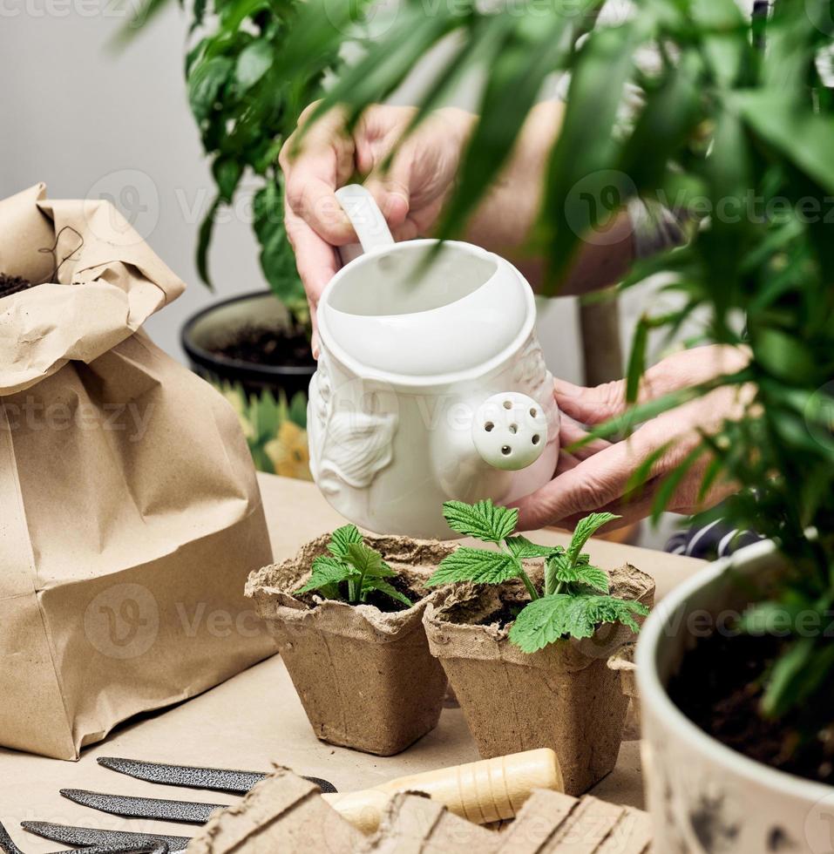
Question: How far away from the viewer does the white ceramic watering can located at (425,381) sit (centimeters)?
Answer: approximately 60.8 centimeters

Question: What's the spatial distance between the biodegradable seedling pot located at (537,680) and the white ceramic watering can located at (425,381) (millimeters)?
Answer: approximately 115 millimeters

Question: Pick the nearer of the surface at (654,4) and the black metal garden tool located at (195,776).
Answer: the surface at (654,4)

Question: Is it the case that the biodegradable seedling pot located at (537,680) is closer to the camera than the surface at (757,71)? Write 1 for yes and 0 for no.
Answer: 0

